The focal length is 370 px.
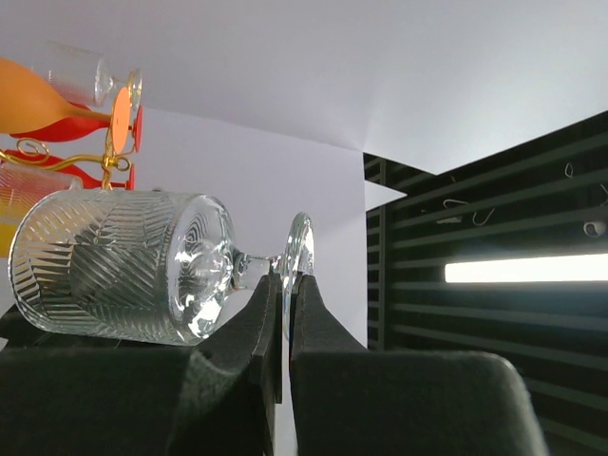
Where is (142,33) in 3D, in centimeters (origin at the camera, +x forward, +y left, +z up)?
(64.9, 29.1, 35.0)

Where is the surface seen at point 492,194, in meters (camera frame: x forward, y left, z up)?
(2.003, -1.002, 0.207)

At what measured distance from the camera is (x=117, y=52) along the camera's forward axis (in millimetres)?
703

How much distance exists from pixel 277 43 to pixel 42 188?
45.5 cm

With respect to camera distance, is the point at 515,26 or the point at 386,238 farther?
the point at 386,238

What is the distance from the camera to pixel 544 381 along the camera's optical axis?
1688mm

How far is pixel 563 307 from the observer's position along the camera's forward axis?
5.358ft

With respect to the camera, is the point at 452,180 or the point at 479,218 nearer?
the point at 479,218

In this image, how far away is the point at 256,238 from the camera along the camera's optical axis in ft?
3.033

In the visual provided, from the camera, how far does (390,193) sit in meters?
1.182

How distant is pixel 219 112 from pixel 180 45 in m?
0.239

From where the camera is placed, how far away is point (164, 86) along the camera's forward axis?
808 millimetres

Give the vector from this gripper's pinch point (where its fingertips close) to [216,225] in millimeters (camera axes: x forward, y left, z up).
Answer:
(8, 32, 22)

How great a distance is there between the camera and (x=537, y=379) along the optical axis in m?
1.721

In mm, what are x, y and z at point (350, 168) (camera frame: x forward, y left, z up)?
(1057, -121, 181)

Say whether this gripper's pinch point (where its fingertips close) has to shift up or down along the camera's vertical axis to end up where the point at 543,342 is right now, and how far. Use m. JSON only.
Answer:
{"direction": "down", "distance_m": 0.489}

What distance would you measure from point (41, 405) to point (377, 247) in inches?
116.39

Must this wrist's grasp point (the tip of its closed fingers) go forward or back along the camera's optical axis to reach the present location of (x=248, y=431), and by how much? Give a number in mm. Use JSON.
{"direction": "back", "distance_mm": 88}

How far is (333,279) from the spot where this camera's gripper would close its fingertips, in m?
0.834

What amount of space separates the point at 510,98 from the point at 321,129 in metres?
0.435

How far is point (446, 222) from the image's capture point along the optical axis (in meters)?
2.291

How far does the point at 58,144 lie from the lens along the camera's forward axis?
0.800 metres

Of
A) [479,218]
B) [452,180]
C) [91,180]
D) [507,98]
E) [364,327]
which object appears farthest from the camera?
[452,180]

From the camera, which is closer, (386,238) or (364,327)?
(364,327)

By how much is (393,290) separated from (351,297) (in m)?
1.824

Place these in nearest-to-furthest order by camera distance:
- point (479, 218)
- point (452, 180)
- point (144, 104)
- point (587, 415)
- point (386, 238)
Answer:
point (144, 104) → point (587, 415) → point (479, 218) → point (452, 180) → point (386, 238)

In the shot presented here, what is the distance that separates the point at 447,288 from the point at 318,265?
1.545 meters
